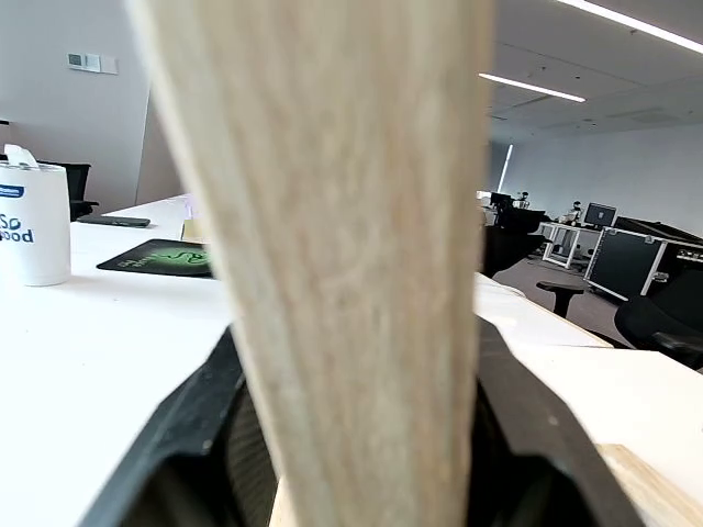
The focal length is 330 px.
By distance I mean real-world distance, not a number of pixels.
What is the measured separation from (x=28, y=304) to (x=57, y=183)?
17.7 cm

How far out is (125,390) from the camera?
0.307 meters

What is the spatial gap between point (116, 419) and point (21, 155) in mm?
413

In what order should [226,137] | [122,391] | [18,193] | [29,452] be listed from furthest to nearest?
[18,193] → [122,391] → [29,452] → [226,137]

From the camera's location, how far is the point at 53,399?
0.283 metres

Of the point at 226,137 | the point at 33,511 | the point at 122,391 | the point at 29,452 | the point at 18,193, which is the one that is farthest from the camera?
the point at 18,193

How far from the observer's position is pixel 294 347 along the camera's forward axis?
5.2 centimetres

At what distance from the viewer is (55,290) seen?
478 millimetres

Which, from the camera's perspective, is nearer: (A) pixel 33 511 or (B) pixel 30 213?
(A) pixel 33 511

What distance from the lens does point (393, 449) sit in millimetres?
57

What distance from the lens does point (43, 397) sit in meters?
0.281

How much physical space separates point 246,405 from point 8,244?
621 millimetres

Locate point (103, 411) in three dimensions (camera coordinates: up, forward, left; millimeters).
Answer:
(-104, 279, 214)

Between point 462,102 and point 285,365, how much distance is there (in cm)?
4.5

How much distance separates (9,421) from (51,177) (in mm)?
370

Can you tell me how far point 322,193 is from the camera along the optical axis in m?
0.045

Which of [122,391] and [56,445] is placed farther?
[122,391]

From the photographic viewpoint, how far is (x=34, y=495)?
0.664 ft

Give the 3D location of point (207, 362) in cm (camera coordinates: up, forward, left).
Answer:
(-1.6, 6.9, 3.2)

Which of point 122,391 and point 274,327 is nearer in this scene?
point 274,327

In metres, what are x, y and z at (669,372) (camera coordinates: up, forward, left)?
(-0.136, 0.527, -0.495)

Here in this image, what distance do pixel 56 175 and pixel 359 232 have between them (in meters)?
0.624

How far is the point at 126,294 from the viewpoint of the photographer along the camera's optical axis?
0.504 m
